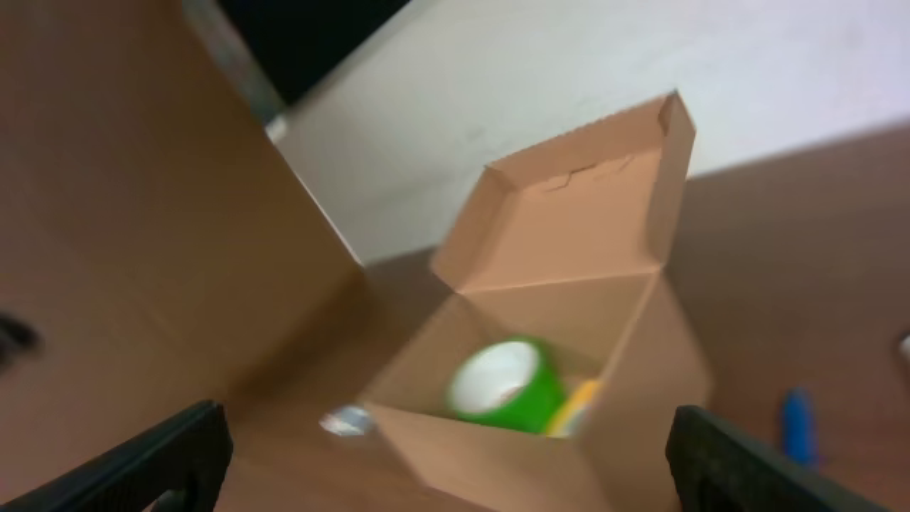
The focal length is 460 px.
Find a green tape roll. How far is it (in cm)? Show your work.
Location: (485, 391)
Opposite edges: (457, 372), (564, 391)
Size in the image = √((564 - 457)² + (391 - 372)²) = 109 px
True size ≈ 9.2 cm
Distance from the camera = focal length · true size / size in the image = 460 · 9.2 / 109 = 38.8 cm
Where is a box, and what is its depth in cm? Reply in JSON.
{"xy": [550, 256], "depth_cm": 38.2}
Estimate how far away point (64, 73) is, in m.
0.80
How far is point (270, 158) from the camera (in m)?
1.04
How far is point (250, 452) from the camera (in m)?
0.59
